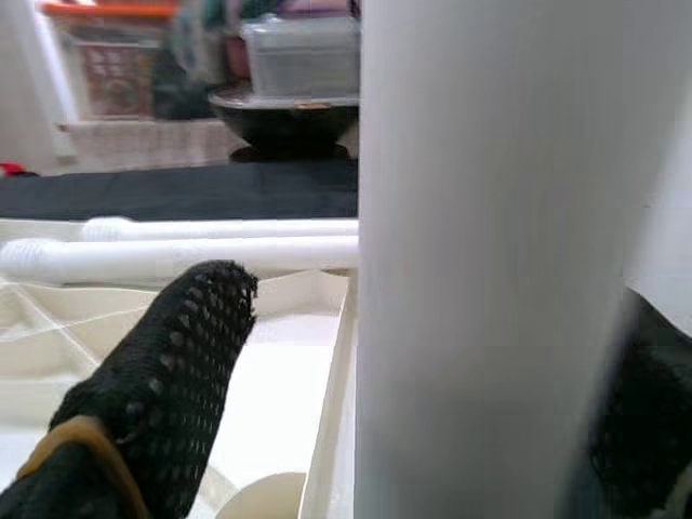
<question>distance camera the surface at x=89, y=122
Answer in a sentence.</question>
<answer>The camera is 99.7 cm from the surface at x=89, y=122.</answer>
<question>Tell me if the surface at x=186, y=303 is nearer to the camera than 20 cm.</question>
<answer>Yes.</answer>
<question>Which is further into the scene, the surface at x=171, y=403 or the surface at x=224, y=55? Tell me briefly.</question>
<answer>Probably the surface at x=224, y=55.</answer>
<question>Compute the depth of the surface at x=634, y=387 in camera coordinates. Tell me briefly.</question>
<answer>Looks like 6.4 cm.</answer>
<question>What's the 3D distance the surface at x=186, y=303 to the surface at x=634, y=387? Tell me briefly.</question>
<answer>Close to 7.2 cm.</answer>
